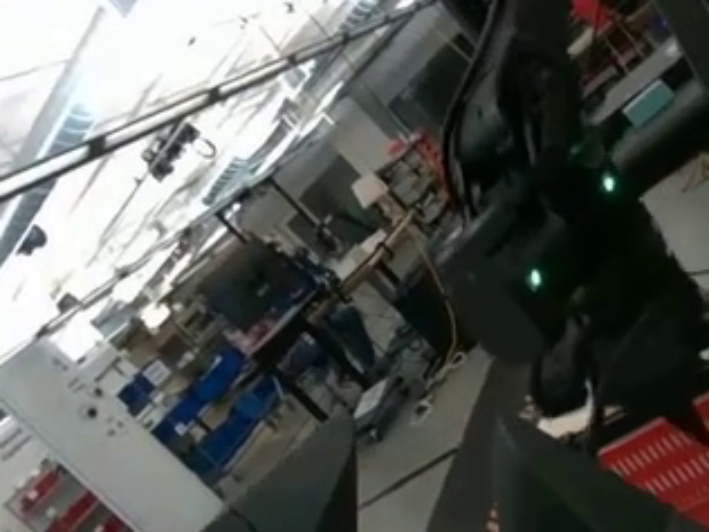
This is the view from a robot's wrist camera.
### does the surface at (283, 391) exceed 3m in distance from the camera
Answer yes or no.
Yes.

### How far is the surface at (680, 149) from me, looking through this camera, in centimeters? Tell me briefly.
Along the camera's viewing axis, the surface at (680, 149) is 81.9cm out.

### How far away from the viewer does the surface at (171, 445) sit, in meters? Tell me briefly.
The z-distance from the camera to the surface at (171, 445) is 4.520m.

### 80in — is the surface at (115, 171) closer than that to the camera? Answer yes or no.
No.

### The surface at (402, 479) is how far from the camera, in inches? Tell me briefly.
The depth of the surface at (402, 479) is 136.8in.

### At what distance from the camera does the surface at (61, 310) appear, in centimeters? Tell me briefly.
The surface at (61, 310) appears at a camera distance of 452.6cm.

